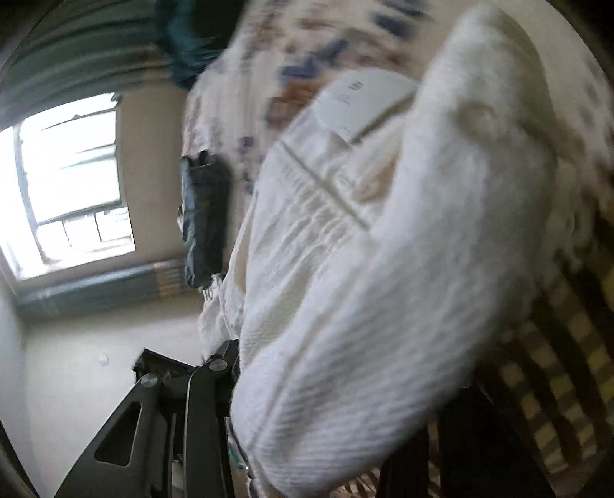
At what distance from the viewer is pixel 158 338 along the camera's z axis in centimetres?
158.3

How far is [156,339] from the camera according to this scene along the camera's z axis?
157.2cm

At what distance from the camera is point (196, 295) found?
2075 millimetres

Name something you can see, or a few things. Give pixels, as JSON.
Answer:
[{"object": "white pants", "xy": [384, 268]}, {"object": "dark folded garment", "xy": [203, 222]}, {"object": "bright window", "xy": [73, 180]}, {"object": "white label", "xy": [365, 104]}]
